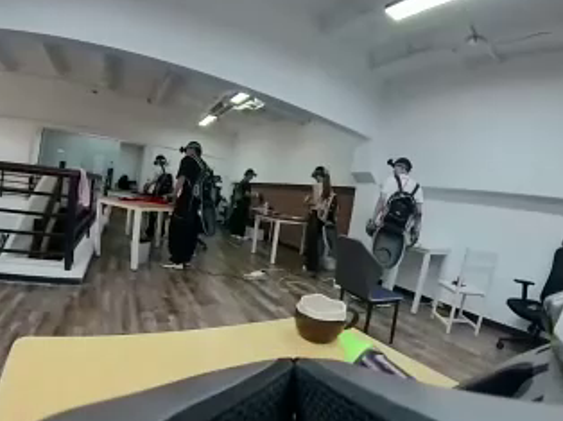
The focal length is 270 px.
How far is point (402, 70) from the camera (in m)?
3.77
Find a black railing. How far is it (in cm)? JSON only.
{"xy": [63, 221], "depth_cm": 221.9}
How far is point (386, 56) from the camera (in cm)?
359.0
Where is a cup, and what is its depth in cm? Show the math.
Position in the image: (323, 317)
Opposite edges: (296, 312), (348, 327)
Size in pixels = √((348 - 296)² + (327 - 312)²) = 54 px
Physical size ≈ 10.2 cm
Depth = focal length · physical size / size in pixels = 270 · 10.2 / 54 = 51.0 cm
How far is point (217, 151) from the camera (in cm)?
604.3
